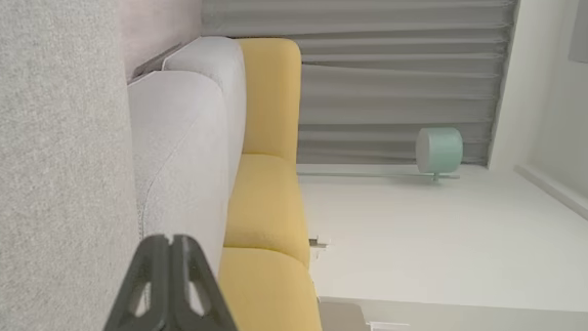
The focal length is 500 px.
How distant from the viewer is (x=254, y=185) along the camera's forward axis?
2400 millimetres

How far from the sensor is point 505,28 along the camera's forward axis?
3.775 metres

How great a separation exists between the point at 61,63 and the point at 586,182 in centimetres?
362.4

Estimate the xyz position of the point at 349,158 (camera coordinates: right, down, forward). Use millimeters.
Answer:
(395, -46, 3994)

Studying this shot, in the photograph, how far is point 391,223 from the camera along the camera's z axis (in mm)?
2908

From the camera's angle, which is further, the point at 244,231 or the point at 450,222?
the point at 450,222

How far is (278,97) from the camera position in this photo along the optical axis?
9.611 ft

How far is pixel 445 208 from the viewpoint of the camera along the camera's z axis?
321.0 centimetres

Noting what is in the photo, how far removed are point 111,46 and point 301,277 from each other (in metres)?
1.428

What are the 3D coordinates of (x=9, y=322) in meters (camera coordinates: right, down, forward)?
(-0.114, 0.064, 0.180)

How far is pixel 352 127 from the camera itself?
3917 mm

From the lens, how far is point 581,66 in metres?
3.558

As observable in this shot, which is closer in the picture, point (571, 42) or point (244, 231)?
point (244, 231)

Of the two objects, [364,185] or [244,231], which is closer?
[244,231]

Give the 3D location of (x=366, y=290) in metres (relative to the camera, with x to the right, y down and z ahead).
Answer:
(0.294, 0.525, 2.192)

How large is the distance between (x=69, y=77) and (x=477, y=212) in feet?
10.352

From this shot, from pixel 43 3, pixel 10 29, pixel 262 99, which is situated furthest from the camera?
pixel 262 99

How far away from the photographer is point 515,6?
369.9cm

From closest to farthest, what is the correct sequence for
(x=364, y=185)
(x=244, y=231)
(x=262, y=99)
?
(x=244, y=231), (x=262, y=99), (x=364, y=185)

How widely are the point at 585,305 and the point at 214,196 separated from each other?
1.757m

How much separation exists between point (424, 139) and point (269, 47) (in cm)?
120.9

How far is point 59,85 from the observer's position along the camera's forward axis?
0.232m

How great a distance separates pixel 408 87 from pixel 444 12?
516 millimetres
